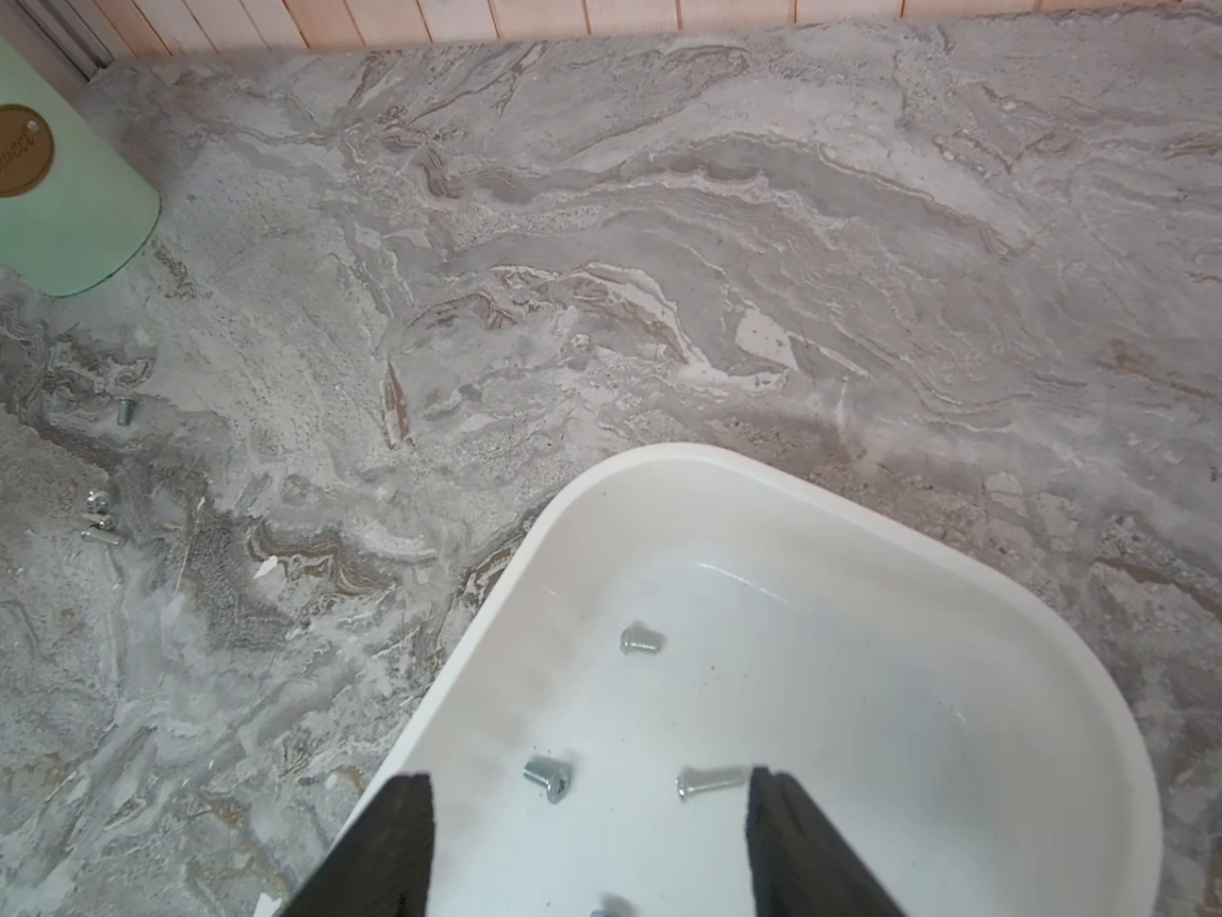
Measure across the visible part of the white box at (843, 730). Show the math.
True span ≈ 18.6 cm
Opposite edges: (402, 730), (1138, 730)
Span in pixels = 1138 - 402 = 736 px
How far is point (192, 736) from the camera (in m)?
0.278
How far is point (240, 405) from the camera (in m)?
0.366
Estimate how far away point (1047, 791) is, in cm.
18.0
